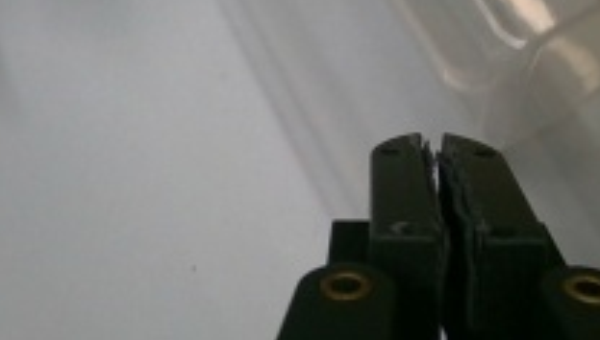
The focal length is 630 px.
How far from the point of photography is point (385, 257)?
78 millimetres

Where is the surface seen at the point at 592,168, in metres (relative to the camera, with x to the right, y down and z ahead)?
(0.103, 0.000, 0.211)

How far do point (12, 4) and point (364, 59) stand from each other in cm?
14.9

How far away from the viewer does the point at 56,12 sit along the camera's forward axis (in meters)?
0.265

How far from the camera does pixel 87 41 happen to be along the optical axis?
0.258 metres

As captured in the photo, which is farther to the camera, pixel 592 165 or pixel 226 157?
pixel 226 157

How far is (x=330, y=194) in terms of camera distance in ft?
0.738

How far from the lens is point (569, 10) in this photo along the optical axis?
0.226 m

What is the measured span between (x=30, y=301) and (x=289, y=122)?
0.111m

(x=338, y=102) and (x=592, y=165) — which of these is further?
(x=338, y=102)

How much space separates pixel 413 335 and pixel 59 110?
8.21 inches

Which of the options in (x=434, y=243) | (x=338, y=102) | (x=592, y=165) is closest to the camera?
(x=434, y=243)

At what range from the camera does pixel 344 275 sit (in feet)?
0.244

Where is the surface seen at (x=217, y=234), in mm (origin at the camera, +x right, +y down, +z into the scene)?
(-28, 23, 228)

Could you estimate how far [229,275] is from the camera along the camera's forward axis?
0.224m

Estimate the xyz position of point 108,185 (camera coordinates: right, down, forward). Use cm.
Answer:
(-7.0, 0.6, 24.0)

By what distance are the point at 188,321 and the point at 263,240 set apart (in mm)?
37

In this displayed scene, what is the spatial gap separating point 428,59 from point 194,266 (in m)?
0.114

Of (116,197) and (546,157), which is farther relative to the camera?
(116,197)

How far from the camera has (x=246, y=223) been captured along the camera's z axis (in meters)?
0.228

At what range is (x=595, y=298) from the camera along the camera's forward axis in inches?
2.66

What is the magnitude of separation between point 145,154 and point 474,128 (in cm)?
12.2

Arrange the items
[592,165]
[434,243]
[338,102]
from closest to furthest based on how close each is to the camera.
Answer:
[434,243] < [592,165] < [338,102]
